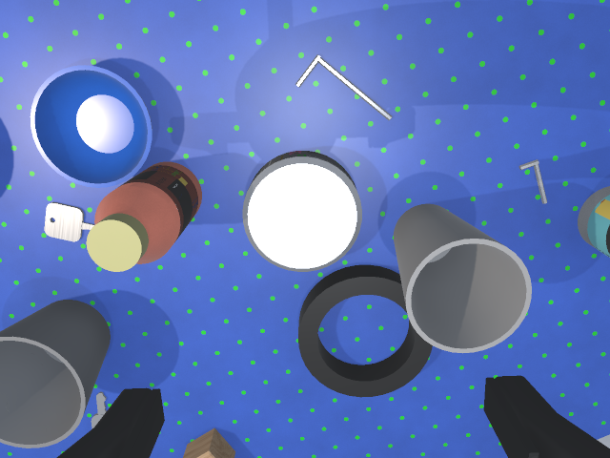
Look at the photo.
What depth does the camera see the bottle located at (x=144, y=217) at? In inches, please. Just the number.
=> 11.8
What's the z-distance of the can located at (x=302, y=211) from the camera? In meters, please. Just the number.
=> 0.366
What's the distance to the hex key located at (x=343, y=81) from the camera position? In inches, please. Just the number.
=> 14.6
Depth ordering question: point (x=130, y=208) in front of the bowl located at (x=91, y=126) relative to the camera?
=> Yep
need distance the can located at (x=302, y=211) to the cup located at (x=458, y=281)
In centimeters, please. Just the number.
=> 12.2
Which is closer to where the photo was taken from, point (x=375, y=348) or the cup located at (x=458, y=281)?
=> cup located at (x=458, y=281)
